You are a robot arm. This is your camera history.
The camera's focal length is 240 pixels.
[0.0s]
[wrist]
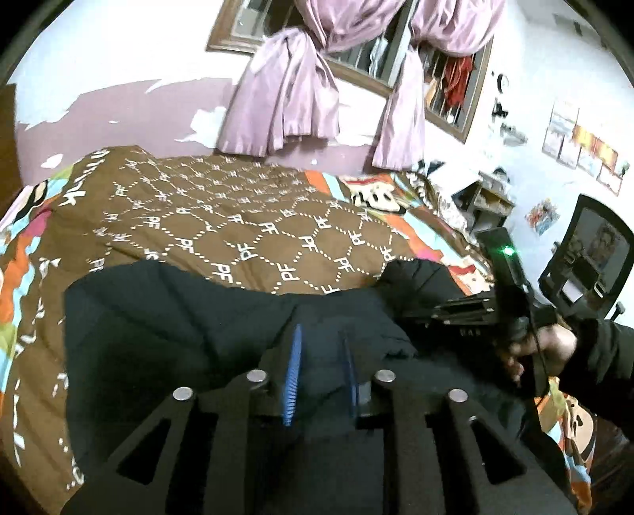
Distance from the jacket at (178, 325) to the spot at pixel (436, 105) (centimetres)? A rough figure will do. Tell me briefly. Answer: Estimated: 172 cm.
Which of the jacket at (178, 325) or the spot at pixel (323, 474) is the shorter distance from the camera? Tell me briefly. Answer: The spot at pixel (323, 474), I think.
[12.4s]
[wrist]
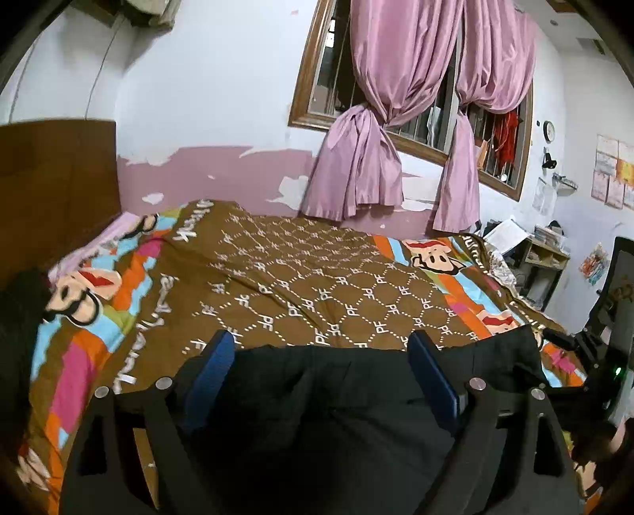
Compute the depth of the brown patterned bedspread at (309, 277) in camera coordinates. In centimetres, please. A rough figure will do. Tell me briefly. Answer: I'd say 61 cm.
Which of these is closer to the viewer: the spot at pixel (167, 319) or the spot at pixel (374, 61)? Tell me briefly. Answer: The spot at pixel (167, 319), by the look of it.
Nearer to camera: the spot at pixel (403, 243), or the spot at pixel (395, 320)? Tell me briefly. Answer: Pretty sure it's the spot at pixel (395, 320).
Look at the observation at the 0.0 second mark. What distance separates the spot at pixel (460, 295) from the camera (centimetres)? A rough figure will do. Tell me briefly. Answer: About 34 cm from the camera.
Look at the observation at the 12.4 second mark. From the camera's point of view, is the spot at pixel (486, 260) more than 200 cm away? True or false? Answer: false
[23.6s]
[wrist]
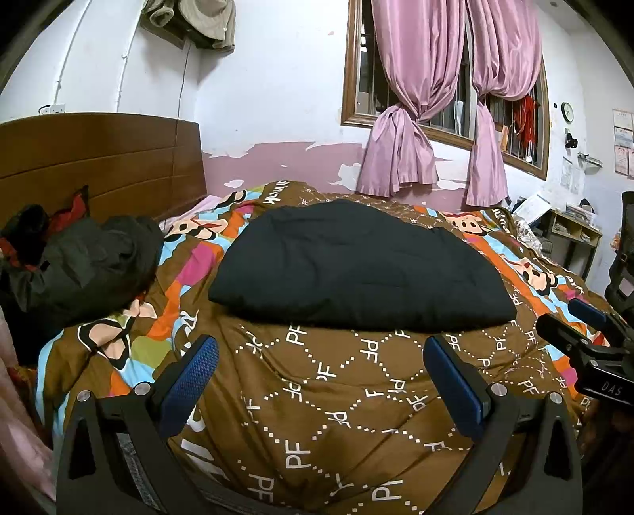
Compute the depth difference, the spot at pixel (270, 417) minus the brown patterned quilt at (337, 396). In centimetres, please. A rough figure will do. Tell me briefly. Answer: About -5 cm.
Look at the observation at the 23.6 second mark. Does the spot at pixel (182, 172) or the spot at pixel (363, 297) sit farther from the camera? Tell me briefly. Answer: My answer is the spot at pixel (182, 172).
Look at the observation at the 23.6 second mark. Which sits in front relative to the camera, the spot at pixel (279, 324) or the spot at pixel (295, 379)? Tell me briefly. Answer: The spot at pixel (295, 379), I think.
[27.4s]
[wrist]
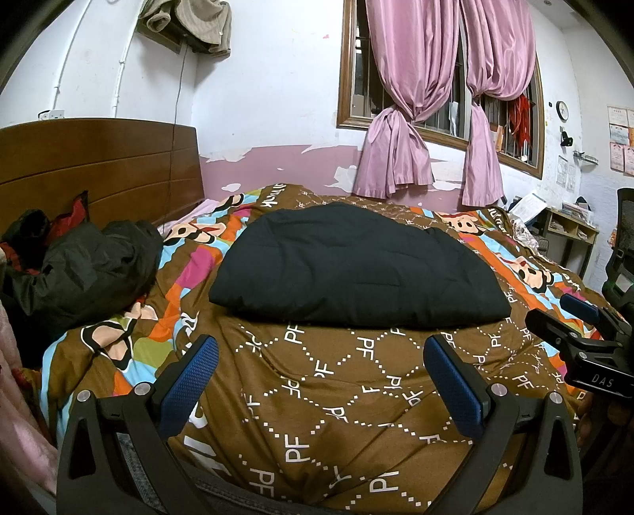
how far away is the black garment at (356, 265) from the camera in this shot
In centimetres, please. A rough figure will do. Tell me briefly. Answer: 34 cm, roughly.
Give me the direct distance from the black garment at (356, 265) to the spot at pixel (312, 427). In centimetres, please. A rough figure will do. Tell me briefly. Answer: They're about 22 cm apart.
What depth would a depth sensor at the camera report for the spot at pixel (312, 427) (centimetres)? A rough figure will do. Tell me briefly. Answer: Somewhere near 22 cm.
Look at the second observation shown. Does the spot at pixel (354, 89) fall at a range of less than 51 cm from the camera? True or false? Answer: false
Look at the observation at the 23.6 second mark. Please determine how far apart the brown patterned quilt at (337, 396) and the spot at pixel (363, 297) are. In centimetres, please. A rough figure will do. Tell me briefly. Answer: Approximately 13 cm.
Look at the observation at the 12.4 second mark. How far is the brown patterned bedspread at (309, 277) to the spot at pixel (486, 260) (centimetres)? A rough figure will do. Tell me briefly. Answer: Estimated: 106 cm.
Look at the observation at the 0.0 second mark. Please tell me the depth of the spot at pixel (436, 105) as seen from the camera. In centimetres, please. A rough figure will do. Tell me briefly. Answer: Estimated at 118 cm.
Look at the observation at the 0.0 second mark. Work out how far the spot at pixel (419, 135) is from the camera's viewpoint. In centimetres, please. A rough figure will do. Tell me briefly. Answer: I'd say 113 cm.
